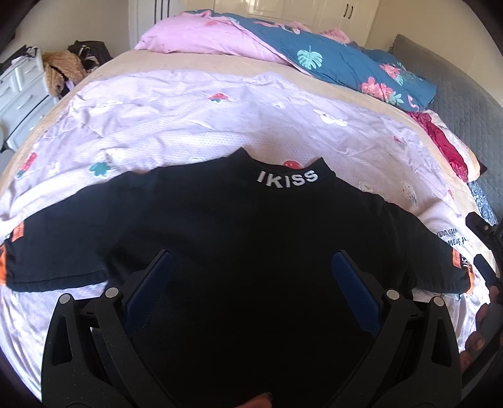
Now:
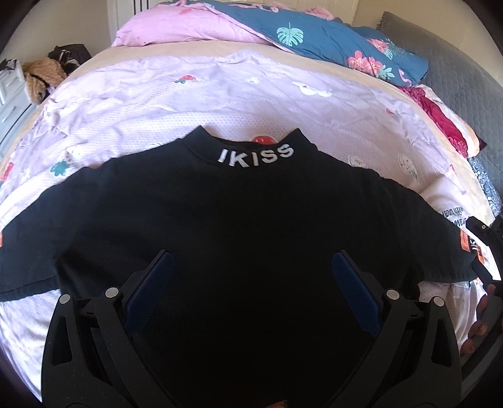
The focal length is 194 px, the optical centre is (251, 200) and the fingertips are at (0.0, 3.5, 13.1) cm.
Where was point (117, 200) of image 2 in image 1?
[167, 207]
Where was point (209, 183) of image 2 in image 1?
[251, 199]
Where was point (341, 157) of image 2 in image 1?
[353, 183]
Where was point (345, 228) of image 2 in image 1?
[355, 241]
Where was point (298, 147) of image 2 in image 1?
[321, 173]
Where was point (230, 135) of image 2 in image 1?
[265, 158]
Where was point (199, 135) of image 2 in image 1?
[242, 156]
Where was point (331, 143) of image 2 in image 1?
[346, 170]
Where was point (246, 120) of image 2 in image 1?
[278, 145]
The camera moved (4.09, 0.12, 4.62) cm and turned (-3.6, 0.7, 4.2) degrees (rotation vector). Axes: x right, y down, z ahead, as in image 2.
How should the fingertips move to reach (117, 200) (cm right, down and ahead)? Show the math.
Same point in image 1: (167, 207)
Lens distortion: too large to triangulate
Depth by eye ≈ 17.2 cm
Right of the camera ≈ -14.4 cm
Down from the camera ≈ 0.1 cm
From the fingertips = (right, down, depth) - fingertips = (-14.4, 0.1, 17.2) - (0.0, 3.5, 13.1) = (-14.4, -3.4, 4.1) cm
Between the fingers? no
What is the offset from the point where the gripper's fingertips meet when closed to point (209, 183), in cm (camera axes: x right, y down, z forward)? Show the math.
Same point in image 1: (251, 199)
Lens distortion: small
With the camera's turn undone = (251, 199) rotated by (3.6, -0.7, -4.2) degrees = (248, 187)
Disparity in x = 248 - 209 = 39 px
Pixels from centre = 248 - 251 = -3 px
Depth = (focal length * move right - pixels from centre * move ahead) / disparity = (194 * 4.09 - (-3) * 4.62) / 39 = (793.46 - (-13.86)) / 39 = 807.32 / 39 = 20.7 cm
Right of the camera = (x - centre x) * depth / focal length = (209 - 251) * 20.7 / 194 = -4.5 cm
Down from the camera = (y - centre y) * depth / focal length = (183 - 200) * 20.7 / 194 = -1.8 cm
From the fingertips = (right, down, depth) - fingertips = (-4.5, -1.8, 20.7) - (0.0, 3.5, 13.1) = (-4.5, -5.3, 7.6) cm
Between the fingers? no
